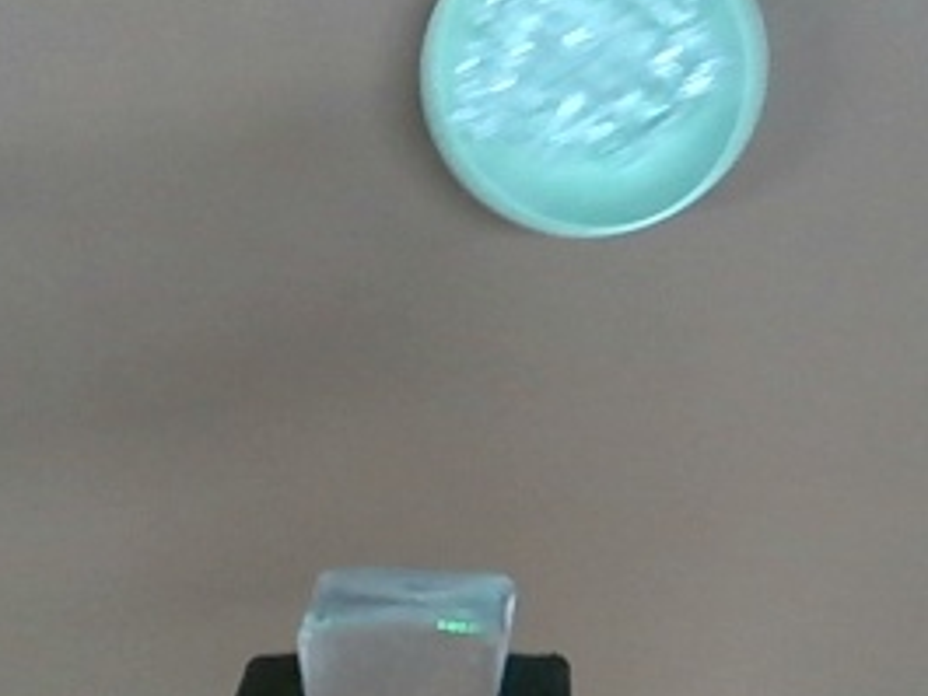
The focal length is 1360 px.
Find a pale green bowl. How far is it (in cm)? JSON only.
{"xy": [593, 40], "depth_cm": 56.8}
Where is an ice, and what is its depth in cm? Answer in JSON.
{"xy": [404, 648], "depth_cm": 15.4}
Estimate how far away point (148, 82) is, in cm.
60.1
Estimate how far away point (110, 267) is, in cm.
62.2
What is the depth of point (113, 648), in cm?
66.9
